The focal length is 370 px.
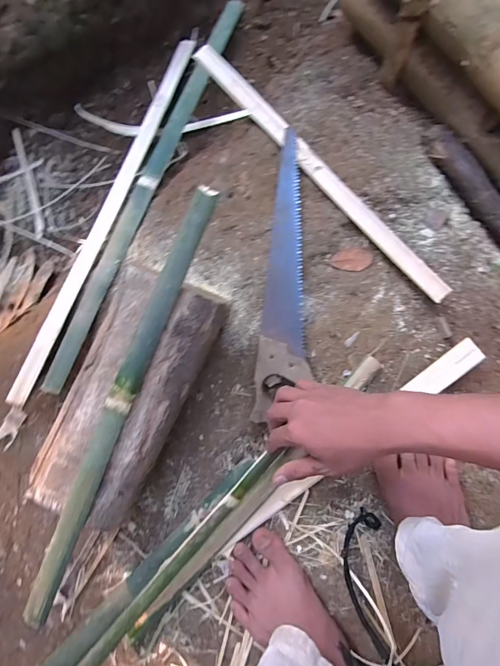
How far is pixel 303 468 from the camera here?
38.7 centimetres

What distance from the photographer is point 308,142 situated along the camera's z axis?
52.5 centimetres

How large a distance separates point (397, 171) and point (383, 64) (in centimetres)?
14.0

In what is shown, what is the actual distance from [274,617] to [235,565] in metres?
0.07

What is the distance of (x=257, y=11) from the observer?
659mm

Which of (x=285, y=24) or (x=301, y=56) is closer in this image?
(x=301, y=56)

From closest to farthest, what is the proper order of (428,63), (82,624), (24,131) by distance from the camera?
(428,63)
(82,624)
(24,131)

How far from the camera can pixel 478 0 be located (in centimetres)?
37.0

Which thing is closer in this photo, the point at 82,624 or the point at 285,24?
the point at 82,624

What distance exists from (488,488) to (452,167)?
42.2 cm

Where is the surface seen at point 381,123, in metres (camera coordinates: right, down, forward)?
(0.184, -0.293, 0.519)

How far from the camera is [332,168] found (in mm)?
525

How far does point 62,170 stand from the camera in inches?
25.74

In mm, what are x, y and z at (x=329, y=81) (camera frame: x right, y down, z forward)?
(114, -359, 529)

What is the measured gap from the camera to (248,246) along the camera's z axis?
0.52m

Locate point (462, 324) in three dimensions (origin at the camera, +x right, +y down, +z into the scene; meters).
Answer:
(0.289, -0.011, 0.507)

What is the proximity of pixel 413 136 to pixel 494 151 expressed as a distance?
10.2 cm

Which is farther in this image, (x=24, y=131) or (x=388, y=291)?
(x=24, y=131)

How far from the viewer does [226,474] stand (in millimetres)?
500

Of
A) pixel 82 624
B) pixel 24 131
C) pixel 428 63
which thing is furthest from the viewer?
pixel 24 131

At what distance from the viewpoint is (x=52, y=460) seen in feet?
1.34

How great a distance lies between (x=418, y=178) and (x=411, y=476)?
0.40 m

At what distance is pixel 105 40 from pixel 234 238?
1.344 feet
